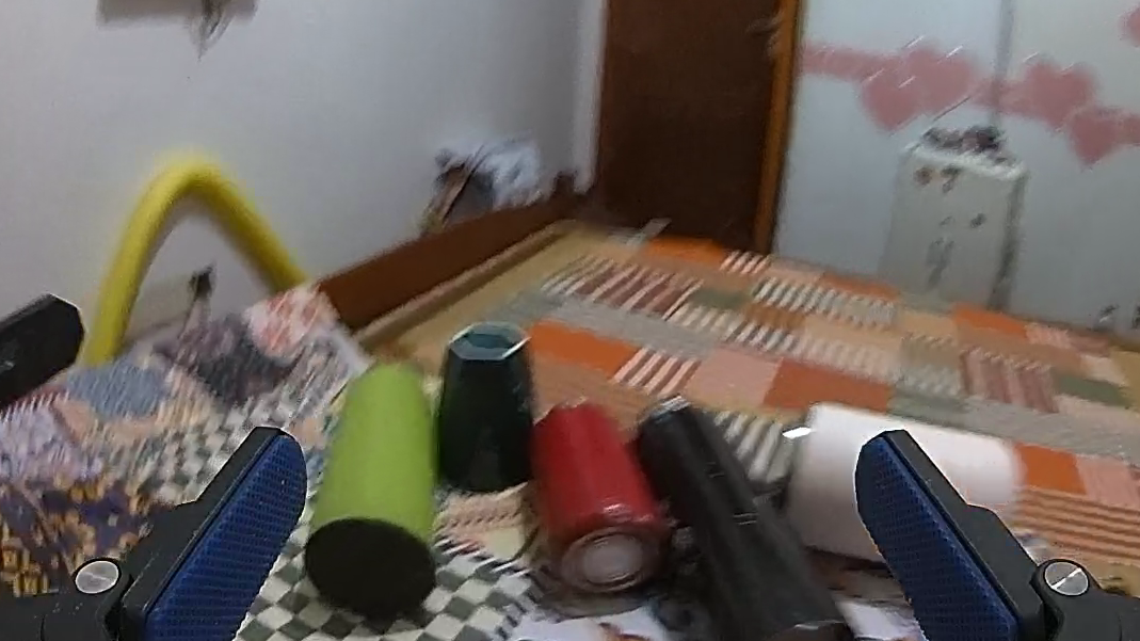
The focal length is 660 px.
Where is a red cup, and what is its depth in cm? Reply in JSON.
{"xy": [598, 517], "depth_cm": 29.3}
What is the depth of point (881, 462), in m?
0.10
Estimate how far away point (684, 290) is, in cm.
122.7
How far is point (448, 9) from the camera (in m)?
1.97
